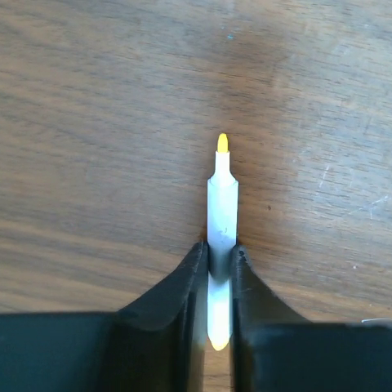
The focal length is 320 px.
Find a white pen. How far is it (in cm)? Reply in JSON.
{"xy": [221, 196], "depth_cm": 13.4}
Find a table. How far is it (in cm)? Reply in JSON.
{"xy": [380, 123], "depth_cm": 12.3}
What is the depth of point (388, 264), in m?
0.150
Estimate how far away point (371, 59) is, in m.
0.113
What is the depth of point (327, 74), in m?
0.116
